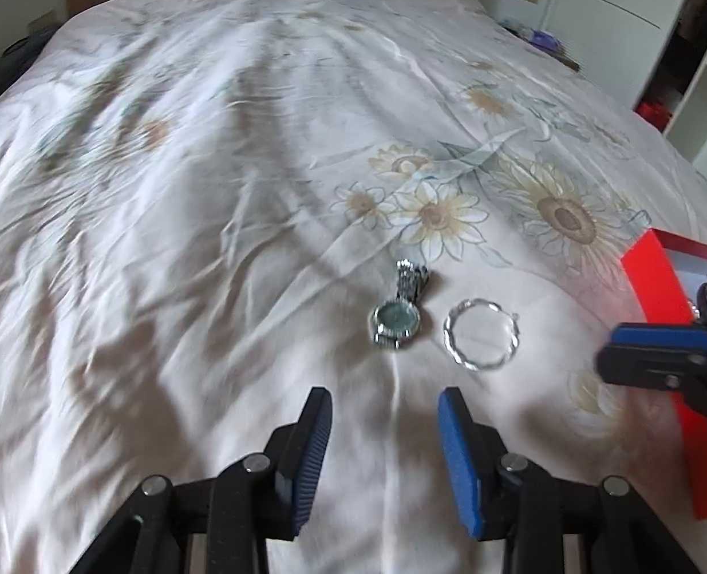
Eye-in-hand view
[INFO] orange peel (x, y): no orange peel in this image
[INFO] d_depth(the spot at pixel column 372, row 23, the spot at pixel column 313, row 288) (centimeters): 37.9
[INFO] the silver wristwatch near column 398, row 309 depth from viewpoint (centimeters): 17.7
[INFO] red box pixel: column 671, row 313
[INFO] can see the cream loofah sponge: nope
